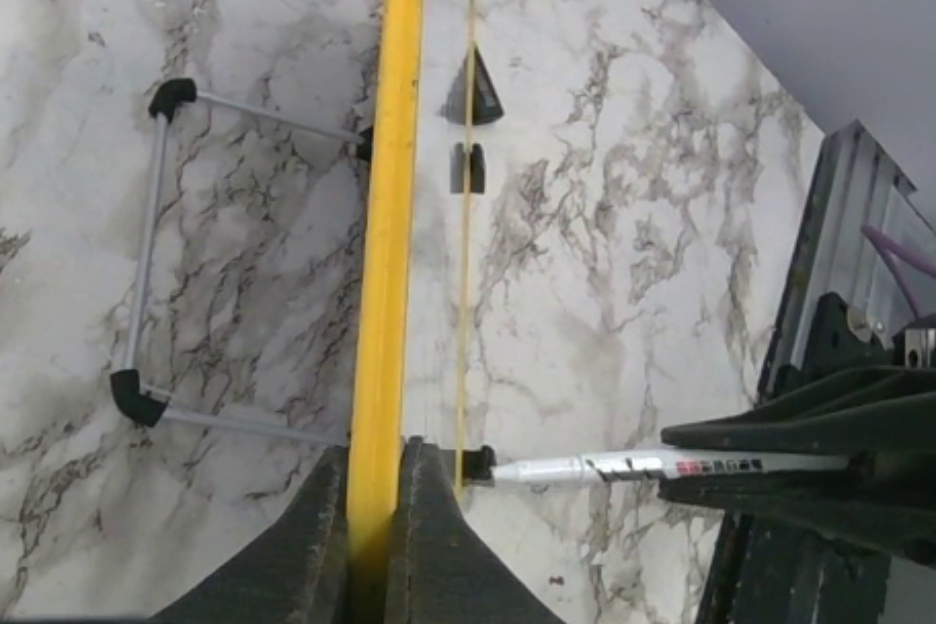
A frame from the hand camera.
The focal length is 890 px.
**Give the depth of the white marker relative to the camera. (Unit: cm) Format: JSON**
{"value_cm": 28.7}

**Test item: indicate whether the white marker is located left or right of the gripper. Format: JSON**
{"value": "right"}

